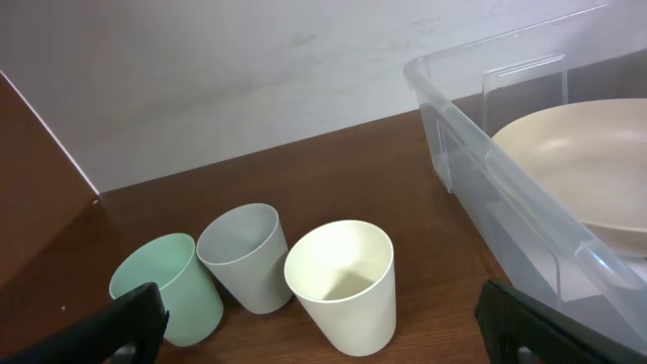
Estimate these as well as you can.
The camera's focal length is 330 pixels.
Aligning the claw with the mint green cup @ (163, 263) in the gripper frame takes 15.8 cm to the left and 14.0 cm down.
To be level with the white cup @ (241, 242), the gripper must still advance 19.7 cm.
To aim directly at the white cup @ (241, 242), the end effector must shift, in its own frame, down.
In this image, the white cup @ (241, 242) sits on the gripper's left.
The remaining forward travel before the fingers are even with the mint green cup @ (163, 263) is 18.2 cm.
